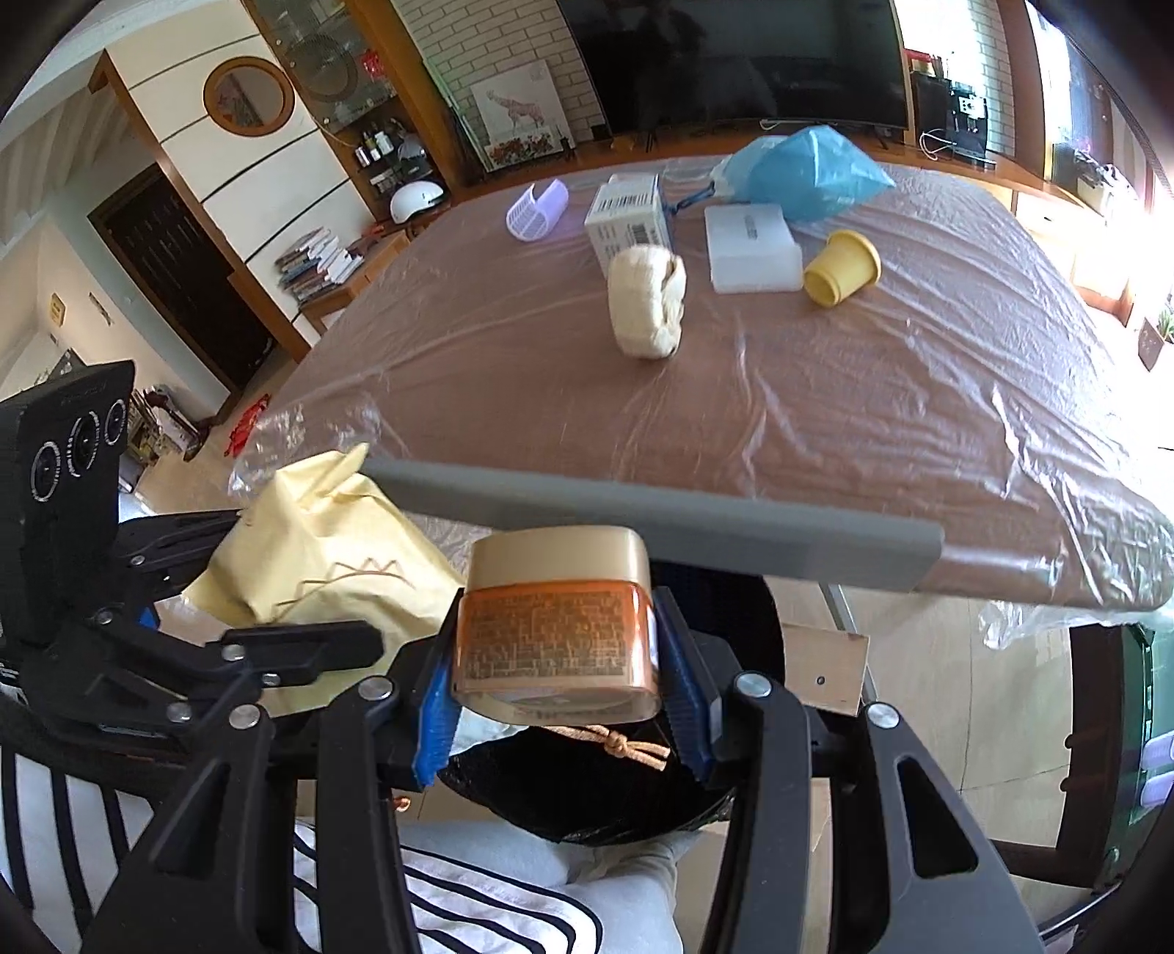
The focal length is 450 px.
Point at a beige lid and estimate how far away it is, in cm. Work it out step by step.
Position in the image: (559, 558)
Edges: (471, 557), (648, 562)
Apparent span = sqrt((648 - 471)**2 + (562 - 557)**2) = 177 px
Real span ~ 4.1 cm
Distance from the camera = focal length * real span / apparent span = 450 * 4.1 / 177 = 10.4 cm
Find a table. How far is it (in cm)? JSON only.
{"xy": [806, 412], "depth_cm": 17.0}
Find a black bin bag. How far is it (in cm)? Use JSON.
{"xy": [587, 786], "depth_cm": 23.3}
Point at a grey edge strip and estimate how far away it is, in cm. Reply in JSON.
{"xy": [660, 514], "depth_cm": 14.9}
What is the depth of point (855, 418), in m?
0.160
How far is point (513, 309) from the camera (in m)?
0.288
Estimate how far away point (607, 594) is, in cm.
9.3
